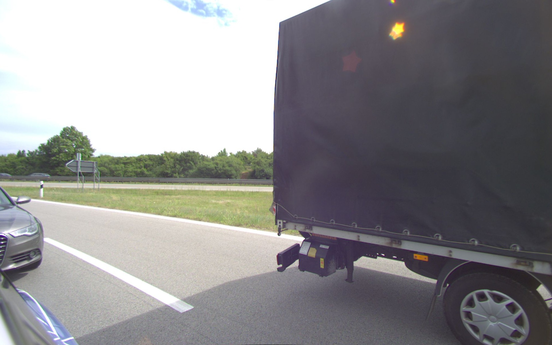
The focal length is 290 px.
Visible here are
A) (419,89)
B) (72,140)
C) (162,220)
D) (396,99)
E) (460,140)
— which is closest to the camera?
(460,140)

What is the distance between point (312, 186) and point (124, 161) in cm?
7125

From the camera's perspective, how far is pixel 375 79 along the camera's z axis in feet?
8.50

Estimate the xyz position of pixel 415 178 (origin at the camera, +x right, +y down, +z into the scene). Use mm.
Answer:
(1193, 53, 2375)

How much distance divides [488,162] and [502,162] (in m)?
0.10

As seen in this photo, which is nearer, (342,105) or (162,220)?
(342,105)

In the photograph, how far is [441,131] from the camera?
7.47 ft

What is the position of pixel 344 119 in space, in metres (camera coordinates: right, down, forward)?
(0.72, -0.50, 2.82)

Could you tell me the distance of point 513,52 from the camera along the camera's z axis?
1.98 metres

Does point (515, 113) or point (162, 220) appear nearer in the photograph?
point (515, 113)

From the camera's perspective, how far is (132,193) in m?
26.9

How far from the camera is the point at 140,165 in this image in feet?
207

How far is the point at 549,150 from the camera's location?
1.89 metres

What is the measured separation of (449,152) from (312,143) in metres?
1.26

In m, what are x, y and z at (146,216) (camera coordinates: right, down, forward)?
(-4.52, 1.59, 10.38)

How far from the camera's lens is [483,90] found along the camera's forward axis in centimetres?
212

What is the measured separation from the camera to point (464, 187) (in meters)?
2.14

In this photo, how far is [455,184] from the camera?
7.10 ft

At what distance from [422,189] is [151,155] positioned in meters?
73.6

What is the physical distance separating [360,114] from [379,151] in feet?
1.30

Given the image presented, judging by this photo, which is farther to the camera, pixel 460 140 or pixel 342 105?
pixel 342 105

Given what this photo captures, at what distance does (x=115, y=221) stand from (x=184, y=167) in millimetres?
54193

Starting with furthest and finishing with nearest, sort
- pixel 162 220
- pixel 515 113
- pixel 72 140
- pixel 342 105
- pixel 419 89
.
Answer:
1. pixel 72 140
2. pixel 162 220
3. pixel 342 105
4. pixel 419 89
5. pixel 515 113
